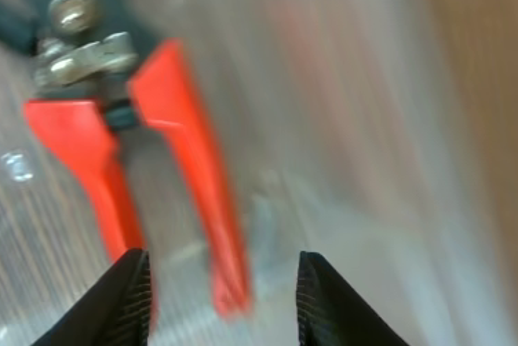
For the fingers to line up with the pliers, the hand should shift 3.5 cm to the left.
The gripper's remaining advance to be level with the pliers is 5.9 cm.
In the camera picture, the vertical way to aim at the pliers is up.
